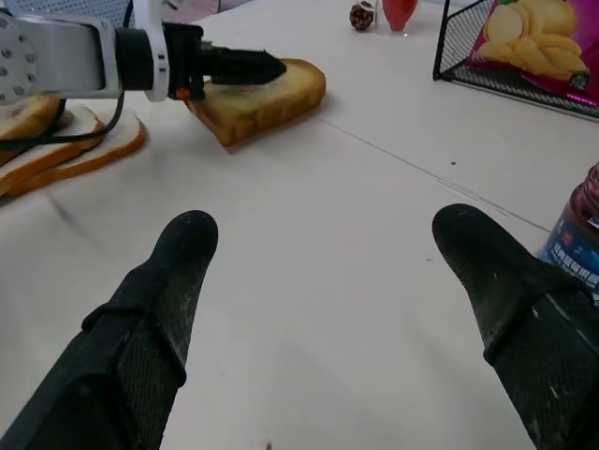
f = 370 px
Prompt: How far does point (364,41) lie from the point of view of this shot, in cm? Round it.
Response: 54 centimeters

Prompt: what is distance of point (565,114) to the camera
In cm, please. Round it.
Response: 36 centimeters

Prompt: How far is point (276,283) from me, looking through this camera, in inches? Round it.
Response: 10 inches

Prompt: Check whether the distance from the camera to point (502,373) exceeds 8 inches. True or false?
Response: false

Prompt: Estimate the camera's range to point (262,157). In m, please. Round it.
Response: 0.35 meters

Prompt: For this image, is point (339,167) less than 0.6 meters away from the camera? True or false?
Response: true

